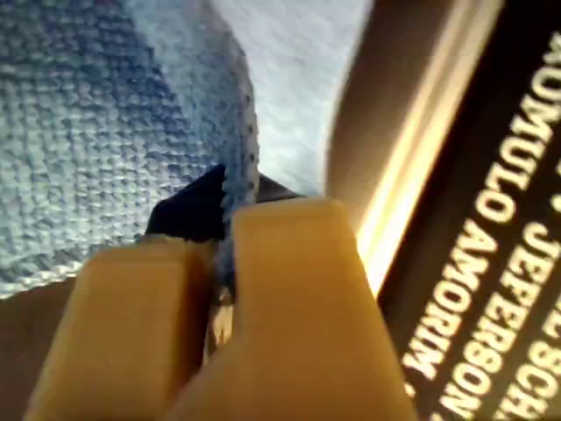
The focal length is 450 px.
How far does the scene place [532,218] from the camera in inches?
13.97

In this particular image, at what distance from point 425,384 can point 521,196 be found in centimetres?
18.6

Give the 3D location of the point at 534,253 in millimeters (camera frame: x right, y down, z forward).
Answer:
(197, 21, 356)

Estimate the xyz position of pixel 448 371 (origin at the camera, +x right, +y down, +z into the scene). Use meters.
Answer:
(0.143, 0.127, 0.398)

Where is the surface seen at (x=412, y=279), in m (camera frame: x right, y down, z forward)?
(0.114, 0.047, 0.410)

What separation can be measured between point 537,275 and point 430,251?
86 millimetres

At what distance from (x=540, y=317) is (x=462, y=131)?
0.539ft

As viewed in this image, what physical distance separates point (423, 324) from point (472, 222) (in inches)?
3.99

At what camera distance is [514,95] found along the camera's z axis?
355 mm

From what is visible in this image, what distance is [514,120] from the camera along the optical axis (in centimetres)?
35.6

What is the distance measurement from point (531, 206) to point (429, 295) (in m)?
0.113

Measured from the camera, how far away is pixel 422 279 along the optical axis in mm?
404

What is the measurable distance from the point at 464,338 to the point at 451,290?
1.69 inches

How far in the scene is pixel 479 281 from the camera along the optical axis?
37.9 cm

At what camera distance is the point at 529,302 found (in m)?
0.360

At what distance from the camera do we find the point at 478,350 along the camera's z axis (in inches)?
15.10

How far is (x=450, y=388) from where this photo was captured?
0.398 metres

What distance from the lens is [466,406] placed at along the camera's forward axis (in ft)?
1.286
